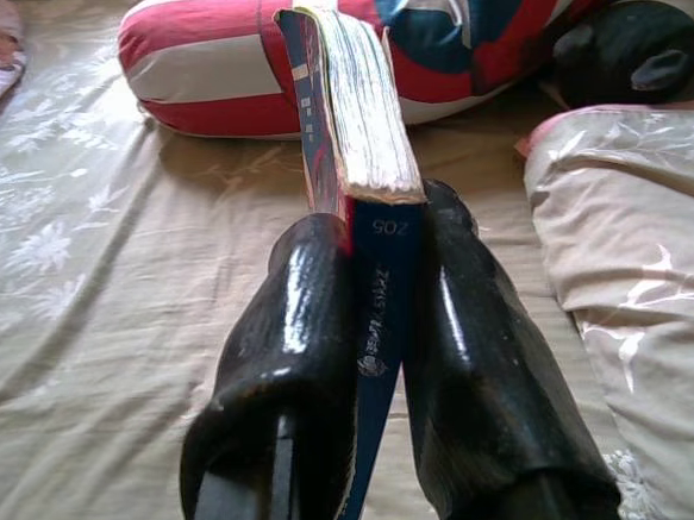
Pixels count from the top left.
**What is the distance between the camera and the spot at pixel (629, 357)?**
14.7 in

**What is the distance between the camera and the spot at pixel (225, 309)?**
20.4 in

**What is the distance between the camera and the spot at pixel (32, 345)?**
20.0 in

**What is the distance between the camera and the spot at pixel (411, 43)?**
22.8 in

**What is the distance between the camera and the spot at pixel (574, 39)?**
22.6 in

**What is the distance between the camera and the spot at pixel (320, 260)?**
2.6 in

